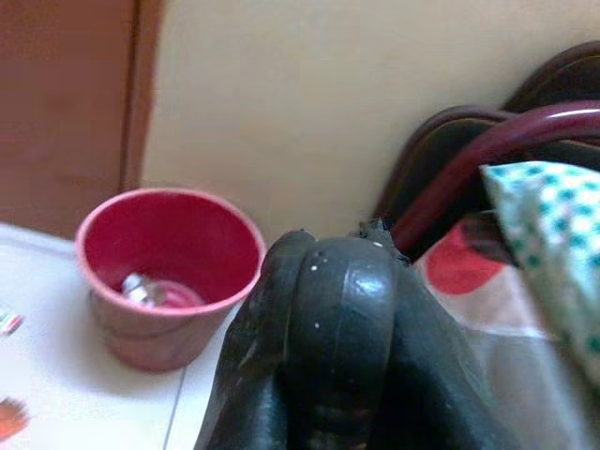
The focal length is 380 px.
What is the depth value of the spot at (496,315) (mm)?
440 millimetres

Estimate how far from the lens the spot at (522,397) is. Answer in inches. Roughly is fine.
15 inches

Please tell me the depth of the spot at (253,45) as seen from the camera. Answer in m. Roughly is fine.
0.55 metres

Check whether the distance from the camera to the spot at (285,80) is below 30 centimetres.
No

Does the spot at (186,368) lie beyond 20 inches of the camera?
Yes

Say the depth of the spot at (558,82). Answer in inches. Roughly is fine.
22 inches

